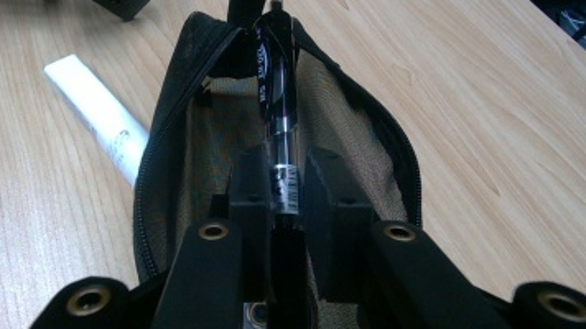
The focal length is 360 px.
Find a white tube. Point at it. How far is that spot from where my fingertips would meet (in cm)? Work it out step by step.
Where the fingertips would meet: pixel (277, 181), depth ≈ 11.2 cm
White tube: pixel (120, 132), depth ≈ 17.5 cm
Ahead = object depth − fingertip depth = 17.5 − 11.2 = 6.3 cm
Right of the fingertips ≈ -7.2 cm
Down from the fingertips ≈ -2.0 cm
Total distance = √(ahead² + right² + down²) = √(6.3² + (-7.2)² + (-2.0)²) = 9.8 cm
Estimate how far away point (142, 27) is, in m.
0.246
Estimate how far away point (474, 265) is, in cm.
19.4
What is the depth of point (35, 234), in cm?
16.8
